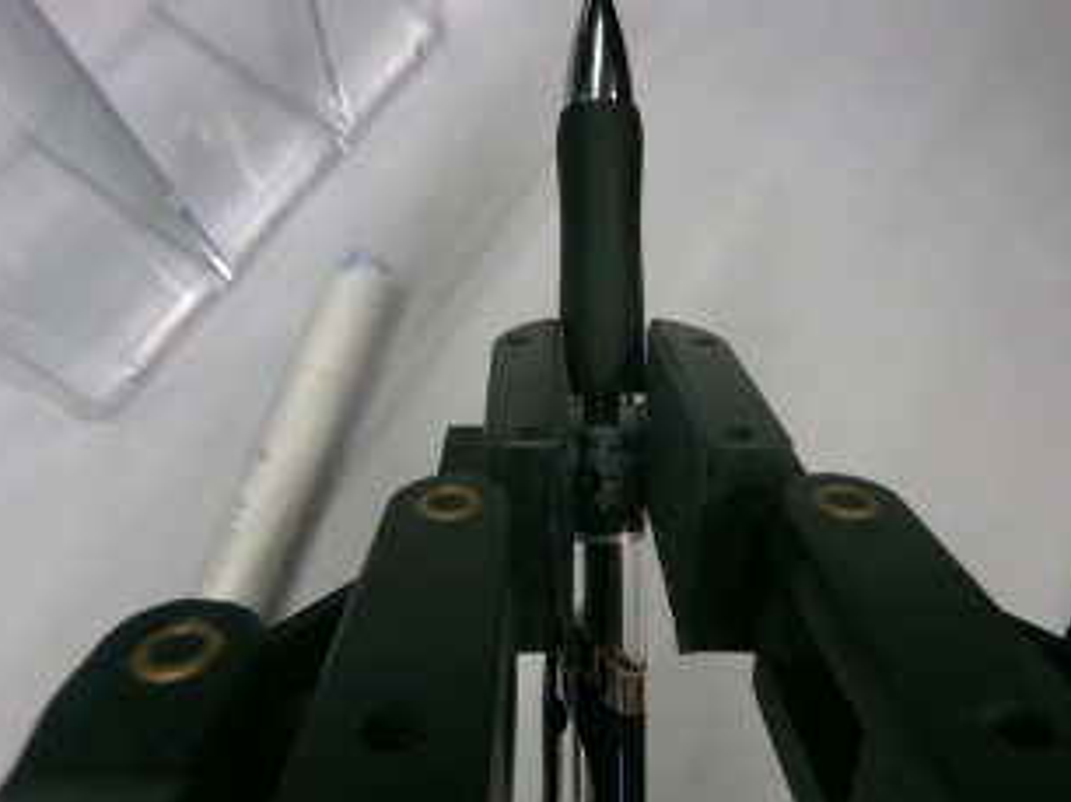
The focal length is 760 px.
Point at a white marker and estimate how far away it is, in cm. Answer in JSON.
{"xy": [271, 499], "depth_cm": 15.3}
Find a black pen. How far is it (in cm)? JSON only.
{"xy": [600, 309], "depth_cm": 9.2}
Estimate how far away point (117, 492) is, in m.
0.16
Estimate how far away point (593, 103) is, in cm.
9.2
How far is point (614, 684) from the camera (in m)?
0.10
